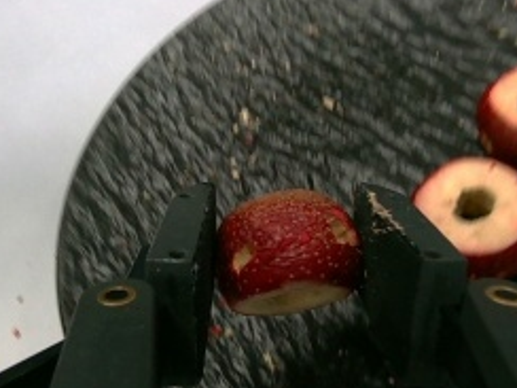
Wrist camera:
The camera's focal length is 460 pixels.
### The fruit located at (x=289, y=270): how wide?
Best guess: 1.1 inches.

